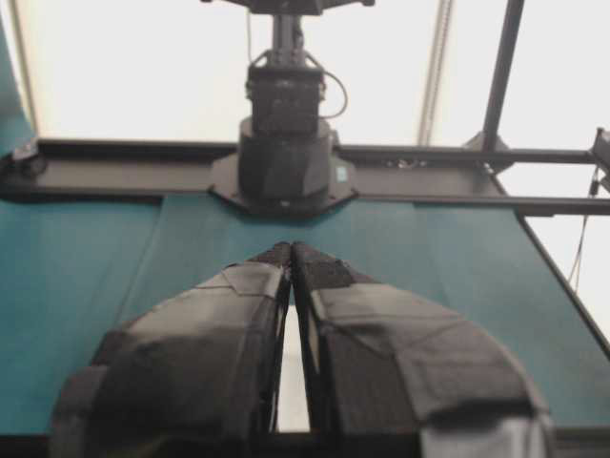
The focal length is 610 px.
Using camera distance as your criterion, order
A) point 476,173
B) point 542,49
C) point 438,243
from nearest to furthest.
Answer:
point 438,243 < point 476,173 < point 542,49

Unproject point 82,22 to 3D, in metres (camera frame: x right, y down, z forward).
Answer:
(-0.484, -0.465, 1.384)

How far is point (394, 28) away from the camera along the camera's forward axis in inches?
52.45

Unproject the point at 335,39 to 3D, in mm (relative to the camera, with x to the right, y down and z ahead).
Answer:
(95, -416, 1360)

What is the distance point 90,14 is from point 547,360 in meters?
1.238

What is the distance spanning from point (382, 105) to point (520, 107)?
31.4cm

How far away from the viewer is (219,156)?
0.885 metres

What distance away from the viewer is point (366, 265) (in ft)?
2.155

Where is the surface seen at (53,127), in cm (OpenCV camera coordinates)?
(-60.1, -24.5, 151.4)

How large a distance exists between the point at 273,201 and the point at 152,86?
0.827 metres

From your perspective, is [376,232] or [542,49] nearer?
[376,232]

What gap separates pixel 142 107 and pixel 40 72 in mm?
255

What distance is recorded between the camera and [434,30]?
1.317 meters

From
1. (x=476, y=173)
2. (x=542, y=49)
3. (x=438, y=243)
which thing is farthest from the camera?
(x=542, y=49)

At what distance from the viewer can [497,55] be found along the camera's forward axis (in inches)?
34.17

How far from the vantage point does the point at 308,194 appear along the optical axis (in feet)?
2.485

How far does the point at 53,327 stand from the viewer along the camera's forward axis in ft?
1.813

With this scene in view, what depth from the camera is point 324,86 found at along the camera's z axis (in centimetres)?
75.0

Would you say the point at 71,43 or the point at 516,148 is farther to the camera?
the point at 71,43

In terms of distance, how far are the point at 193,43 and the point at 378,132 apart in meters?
0.476

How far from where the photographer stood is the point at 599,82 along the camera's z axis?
1.336 m

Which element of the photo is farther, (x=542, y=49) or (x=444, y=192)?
(x=542, y=49)

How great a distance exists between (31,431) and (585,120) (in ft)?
4.374
